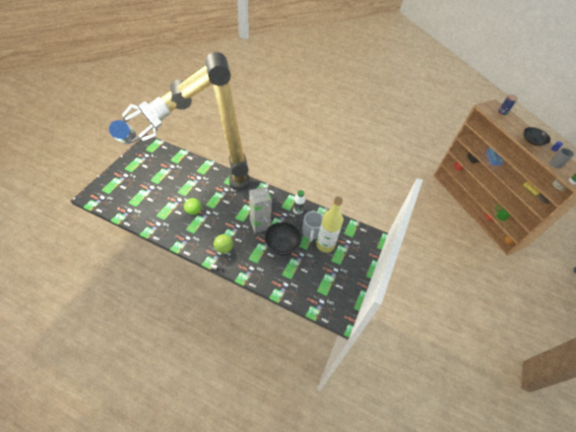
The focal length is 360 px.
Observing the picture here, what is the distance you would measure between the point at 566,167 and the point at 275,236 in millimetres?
1840

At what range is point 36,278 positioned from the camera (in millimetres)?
2215

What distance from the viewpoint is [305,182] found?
2846 millimetres

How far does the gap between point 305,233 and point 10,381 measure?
1.769 m

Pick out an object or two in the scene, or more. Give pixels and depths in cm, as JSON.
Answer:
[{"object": "bottle", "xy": [330, 226], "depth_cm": 133.2}, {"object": "box", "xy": [260, 209], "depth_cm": 138.6}, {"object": "bowl", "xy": [283, 238], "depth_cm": 149.8}]

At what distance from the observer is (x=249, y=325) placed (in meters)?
2.139

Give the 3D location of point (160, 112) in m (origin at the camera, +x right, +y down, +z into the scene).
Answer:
(-0.465, -0.379, 1.297)

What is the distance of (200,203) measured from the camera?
1532 millimetres

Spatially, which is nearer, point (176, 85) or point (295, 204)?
point (176, 85)

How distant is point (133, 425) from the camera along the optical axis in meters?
1.798

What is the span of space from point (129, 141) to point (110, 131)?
9.5 centimetres

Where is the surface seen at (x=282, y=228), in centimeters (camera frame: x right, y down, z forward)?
(-2.5, 5.4, 150.1)

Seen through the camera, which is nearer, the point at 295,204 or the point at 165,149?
the point at 295,204

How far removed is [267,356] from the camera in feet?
6.691

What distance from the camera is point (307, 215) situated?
58.85 inches

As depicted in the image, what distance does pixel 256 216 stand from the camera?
1.418 metres

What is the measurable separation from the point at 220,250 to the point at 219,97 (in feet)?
1.875

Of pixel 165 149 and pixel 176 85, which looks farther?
pixel 165 149
